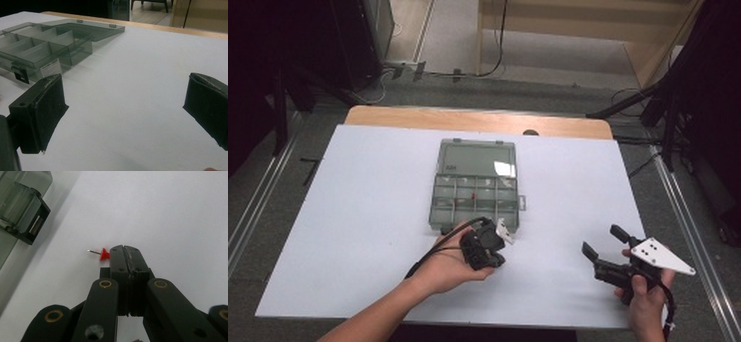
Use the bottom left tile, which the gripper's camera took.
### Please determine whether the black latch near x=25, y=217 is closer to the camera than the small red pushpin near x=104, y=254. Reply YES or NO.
YES

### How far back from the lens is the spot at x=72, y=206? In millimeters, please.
It's about 116 millimeters away.

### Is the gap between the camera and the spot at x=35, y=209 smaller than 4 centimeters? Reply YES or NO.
NO

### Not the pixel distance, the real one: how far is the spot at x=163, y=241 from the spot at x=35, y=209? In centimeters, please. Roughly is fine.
Roughly 9 centimeters.

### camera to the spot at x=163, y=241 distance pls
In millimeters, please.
I'd say 122 millimeters.

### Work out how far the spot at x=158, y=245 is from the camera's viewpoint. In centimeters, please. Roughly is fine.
Somewhere near 12 centimeters.

